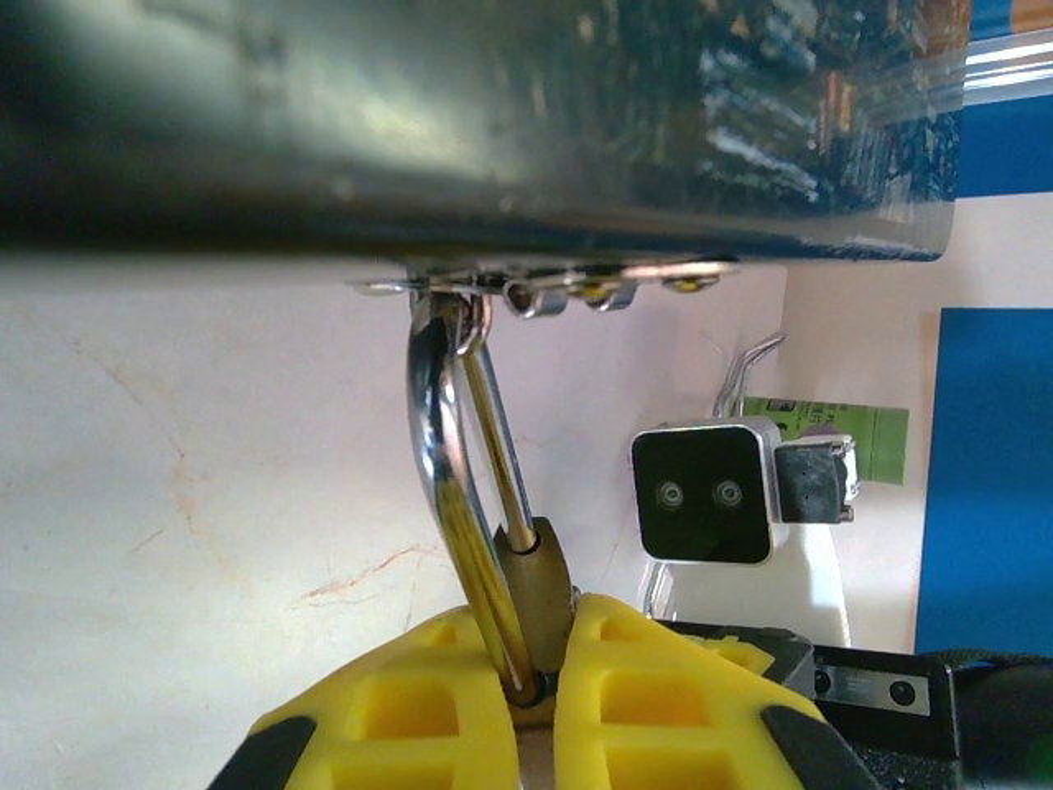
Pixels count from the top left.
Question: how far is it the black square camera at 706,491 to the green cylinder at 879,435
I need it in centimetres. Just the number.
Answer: 26.6

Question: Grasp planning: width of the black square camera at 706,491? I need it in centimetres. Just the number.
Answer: 4.2

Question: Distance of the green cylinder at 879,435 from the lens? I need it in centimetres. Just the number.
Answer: 40.2

